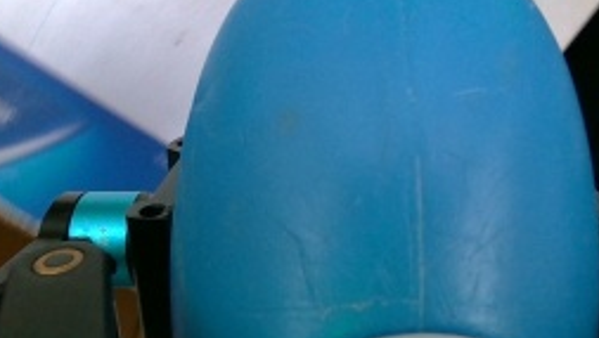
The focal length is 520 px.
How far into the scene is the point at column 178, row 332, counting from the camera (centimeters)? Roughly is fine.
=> The point at column 178, row 332 sits about 7 cm away.
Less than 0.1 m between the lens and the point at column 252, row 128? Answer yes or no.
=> yes
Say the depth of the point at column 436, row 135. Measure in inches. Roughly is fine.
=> About 3 in from the camera.
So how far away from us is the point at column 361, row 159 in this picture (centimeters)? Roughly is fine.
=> That's 7 cm.
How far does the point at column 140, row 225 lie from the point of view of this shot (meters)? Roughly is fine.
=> Its depth is about 0.08 m.
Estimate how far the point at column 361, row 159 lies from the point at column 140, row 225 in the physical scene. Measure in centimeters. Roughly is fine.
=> Looks like 4 cm.
